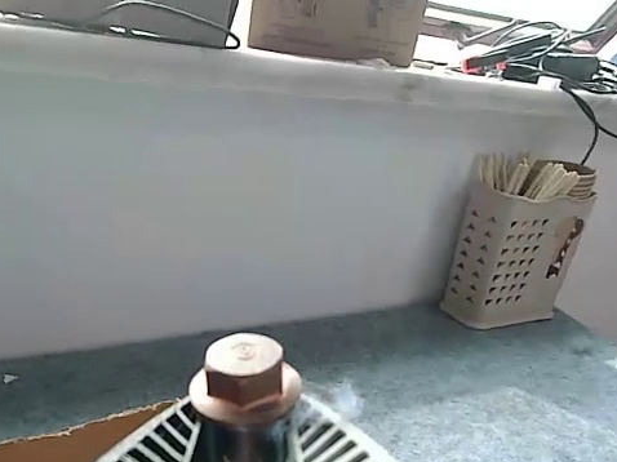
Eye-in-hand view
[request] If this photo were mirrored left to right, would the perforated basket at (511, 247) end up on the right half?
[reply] No
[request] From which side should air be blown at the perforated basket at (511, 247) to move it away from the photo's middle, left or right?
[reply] Left
